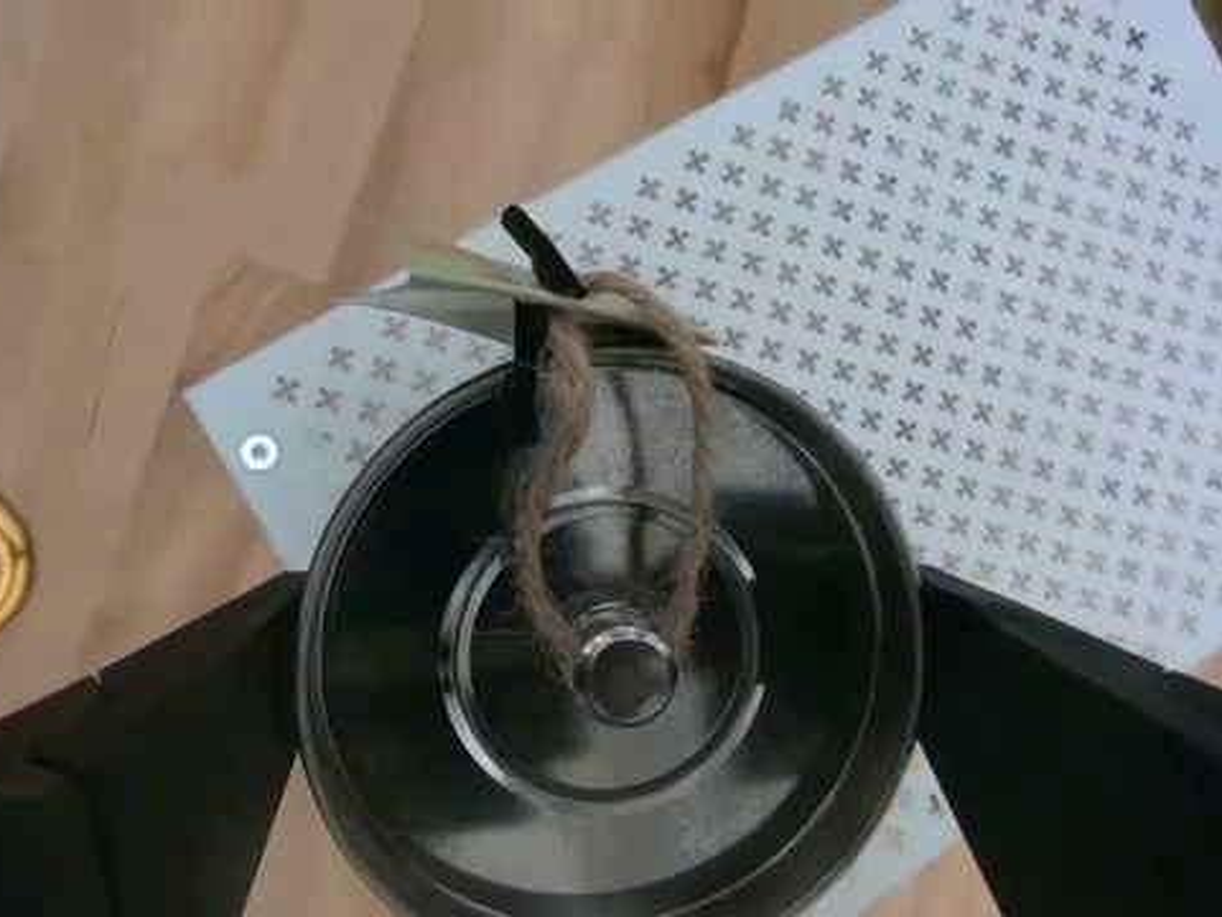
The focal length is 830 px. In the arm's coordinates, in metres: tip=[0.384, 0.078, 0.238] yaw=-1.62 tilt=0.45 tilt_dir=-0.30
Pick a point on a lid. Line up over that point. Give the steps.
Lid: at (653, 785)
Going straight down, the gripper lands at: (603, 603)
Gap right in the picture ≈ 0.003 m
Gap up in the picture ≈ -0.020 m
Picture right, in the arm's axes = (cos(yaw), sin(yaw)) = (cos(-1.62), sin(-1.62)) = (-0.049, -0.999)
Picture up, in the arm's axes = (-sin(yaw), cos(yaw)) = (0.999, -0.049)
Move = gap right * picture right + gap up * picture up = 0.003 * (-0.049, -0.999) + (-0.020) * (0.999, -0.049) = (-0.020, -0.002) m
New position = tip + move = (0.384, 0.078) + (-0.020, -0.002) = (0.364, 0.076) m
Distance to move = sqrt((-0.020)^2 + (-0.002)^2) = 0.02010 m
Already lined up (within 0.02 m)? 0.02010 >= 0.02, so no
